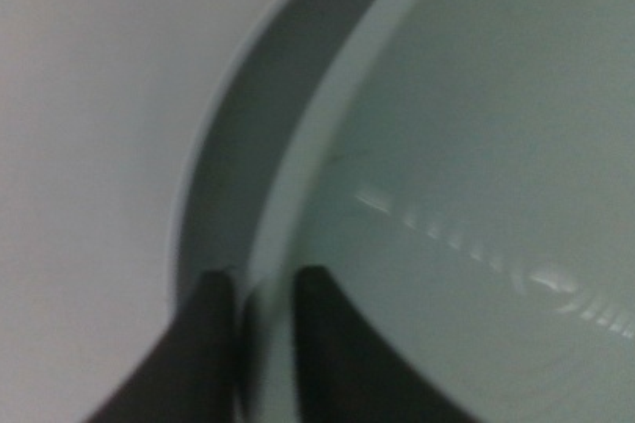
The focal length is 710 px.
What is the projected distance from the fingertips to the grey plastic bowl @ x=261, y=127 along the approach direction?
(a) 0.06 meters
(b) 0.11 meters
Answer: a
